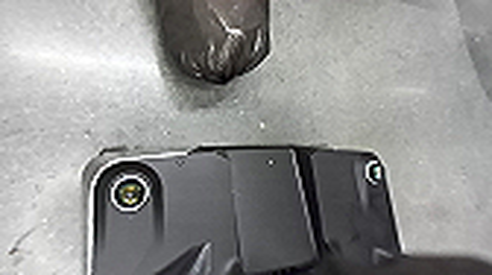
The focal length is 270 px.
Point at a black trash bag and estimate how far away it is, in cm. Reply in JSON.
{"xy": [215, 36], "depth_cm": 60.7}
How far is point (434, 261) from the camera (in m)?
0.20
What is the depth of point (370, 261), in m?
0.55
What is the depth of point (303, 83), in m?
0.97
